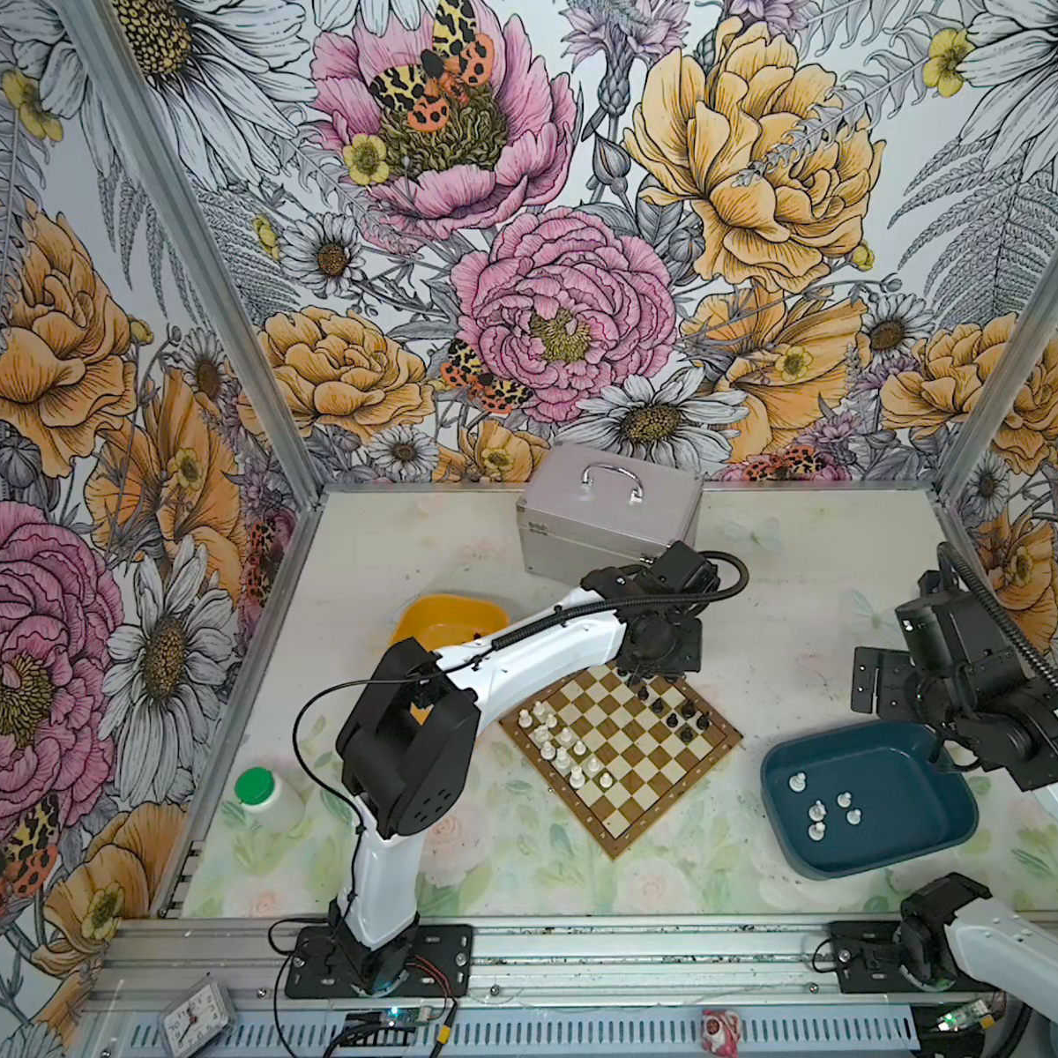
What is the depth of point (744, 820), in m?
0.857
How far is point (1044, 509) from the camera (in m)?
1.026
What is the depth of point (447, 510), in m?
1.265
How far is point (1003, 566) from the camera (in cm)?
113.4
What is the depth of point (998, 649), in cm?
52.6
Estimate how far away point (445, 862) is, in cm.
82.5
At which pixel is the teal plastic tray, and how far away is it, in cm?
(838, 805), 86.4 cm
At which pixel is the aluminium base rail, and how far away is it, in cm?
(749, 957), 76.8 cm
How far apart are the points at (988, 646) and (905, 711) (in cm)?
14.7
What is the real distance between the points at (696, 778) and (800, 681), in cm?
22.8
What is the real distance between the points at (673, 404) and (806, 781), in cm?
63.7
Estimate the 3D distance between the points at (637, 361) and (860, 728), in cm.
64.6
